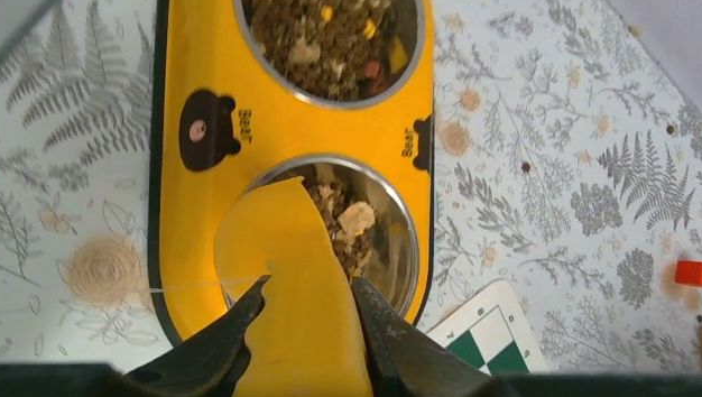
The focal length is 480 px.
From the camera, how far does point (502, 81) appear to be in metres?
0.449

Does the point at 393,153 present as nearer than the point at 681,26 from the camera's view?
Yes

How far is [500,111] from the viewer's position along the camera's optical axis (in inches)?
17.53

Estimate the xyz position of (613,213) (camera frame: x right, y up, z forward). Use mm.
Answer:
(266, -16, 502)

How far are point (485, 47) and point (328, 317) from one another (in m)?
0.398

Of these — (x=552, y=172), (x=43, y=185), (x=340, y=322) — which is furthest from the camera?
(x=552, y=172)

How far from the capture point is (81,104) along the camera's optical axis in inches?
11.65

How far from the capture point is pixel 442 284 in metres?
0.405

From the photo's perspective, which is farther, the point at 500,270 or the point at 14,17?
the point at 500,270

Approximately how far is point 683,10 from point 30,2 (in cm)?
57.5

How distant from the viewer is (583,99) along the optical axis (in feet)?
1.619

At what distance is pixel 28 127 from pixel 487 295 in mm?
369

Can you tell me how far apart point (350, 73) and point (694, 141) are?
0.441 meters

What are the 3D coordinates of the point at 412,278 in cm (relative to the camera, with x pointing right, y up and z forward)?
(4.2, -5.7, 33.8)

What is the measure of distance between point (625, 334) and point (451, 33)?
0.349 metres

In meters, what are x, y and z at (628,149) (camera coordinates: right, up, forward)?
(0.287, 0.050, 0.518)

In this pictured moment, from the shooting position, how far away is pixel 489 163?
436mm

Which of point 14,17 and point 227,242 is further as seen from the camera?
point 14,17

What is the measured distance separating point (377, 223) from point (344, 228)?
2.3cm

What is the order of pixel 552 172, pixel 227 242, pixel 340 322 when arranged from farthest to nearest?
pixel 552 172 → pixel 227 242 → pixel 340 322

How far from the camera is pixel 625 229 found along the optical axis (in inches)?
20.01

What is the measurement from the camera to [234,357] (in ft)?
0.267

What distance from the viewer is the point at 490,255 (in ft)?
1.407
